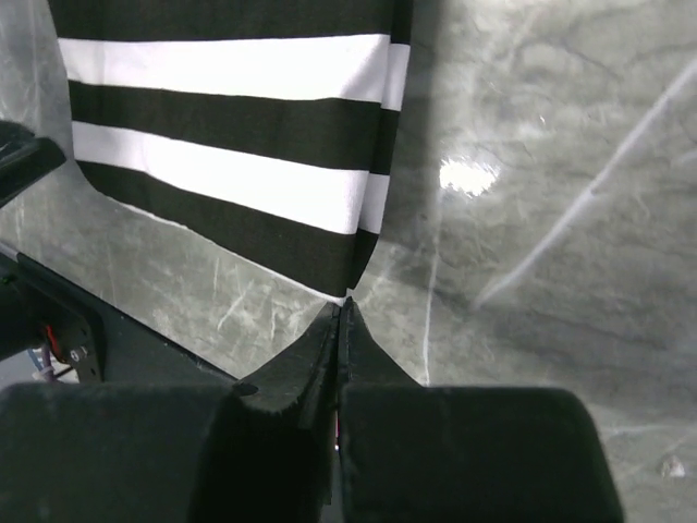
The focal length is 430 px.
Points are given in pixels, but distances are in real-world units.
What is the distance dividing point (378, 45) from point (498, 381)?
0.126 metres

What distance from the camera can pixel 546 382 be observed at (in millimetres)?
154

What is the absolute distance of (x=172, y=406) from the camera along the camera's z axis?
33mm

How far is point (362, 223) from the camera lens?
13.5 centimetres

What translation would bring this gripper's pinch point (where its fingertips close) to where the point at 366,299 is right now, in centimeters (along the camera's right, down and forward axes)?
(0.9, -0.2, 3.4)

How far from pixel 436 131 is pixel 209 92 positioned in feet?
0.285

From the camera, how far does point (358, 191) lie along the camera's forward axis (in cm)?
12.8

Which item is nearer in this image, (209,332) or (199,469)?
(199,469)

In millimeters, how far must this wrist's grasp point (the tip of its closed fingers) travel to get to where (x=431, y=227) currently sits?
45

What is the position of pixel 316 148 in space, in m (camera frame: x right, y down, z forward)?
(-0.013, -0.034, 0.131)

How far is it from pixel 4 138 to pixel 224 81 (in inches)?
4.84

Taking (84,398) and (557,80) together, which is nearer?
(84,398)

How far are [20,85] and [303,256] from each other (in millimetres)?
257

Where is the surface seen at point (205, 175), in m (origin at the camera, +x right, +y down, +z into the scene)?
(-0.061, -0.034, 0.171)

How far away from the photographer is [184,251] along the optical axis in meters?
0.239

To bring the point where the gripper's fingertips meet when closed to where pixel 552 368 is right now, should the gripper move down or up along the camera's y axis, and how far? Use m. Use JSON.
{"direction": "down", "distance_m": 0.020}

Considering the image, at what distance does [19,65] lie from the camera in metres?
0.261

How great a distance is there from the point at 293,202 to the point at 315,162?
0.054 ft

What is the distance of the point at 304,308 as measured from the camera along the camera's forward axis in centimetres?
20.6

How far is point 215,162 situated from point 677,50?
0.488ft

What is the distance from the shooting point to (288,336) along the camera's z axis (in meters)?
0.219

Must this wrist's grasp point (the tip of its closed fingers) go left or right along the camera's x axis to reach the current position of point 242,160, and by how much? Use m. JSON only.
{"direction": "left", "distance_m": 0.037}

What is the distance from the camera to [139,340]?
0.302 metres

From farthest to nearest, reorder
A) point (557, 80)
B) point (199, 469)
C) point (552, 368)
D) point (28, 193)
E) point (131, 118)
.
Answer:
point (28, 193)
point (131, 118)
point (552, 368)
point (557, 80)
point (199, 469)

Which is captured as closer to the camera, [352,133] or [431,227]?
[352,133]

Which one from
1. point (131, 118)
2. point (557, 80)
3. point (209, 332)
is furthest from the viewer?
point (209, 332)

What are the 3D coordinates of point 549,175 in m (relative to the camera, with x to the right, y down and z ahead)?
(0.058, -0.025, 0.130)
